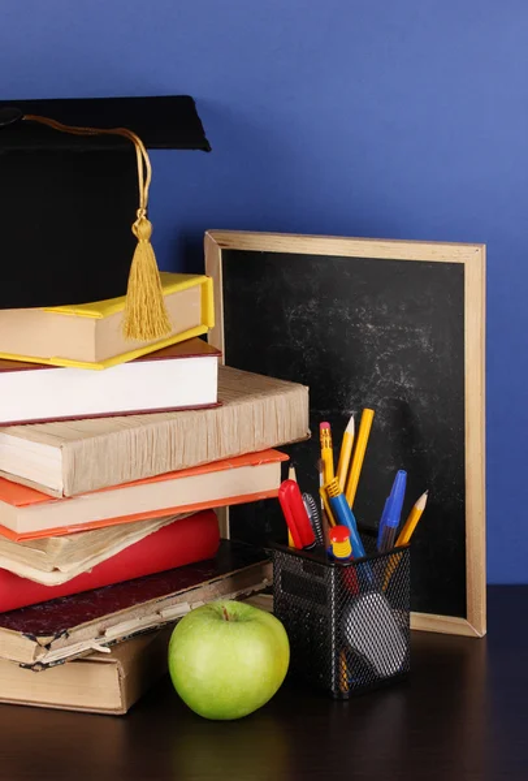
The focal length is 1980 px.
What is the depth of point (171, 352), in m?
1.39
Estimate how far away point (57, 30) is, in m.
1.53
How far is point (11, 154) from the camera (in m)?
1.30
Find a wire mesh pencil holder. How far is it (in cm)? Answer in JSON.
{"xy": [345, 617], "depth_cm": 135.6}
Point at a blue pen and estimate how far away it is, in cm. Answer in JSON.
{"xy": [392, 513], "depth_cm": 139.2}
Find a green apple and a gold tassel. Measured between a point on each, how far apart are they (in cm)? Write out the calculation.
Green apple: pixel (228, 659), depth ≈ 130.0 cm
Gold tassel: pixel (145, 258), depth ≈ 133.7 cm
Gap in the image plane ≈ 27.2 cm
Depth gap = 133.7 − 130.0 = 3.7 cm
Distance = √(gap in the image plane² + depth gap²) = √(27.2² + 3.7²) = 27.5 cm
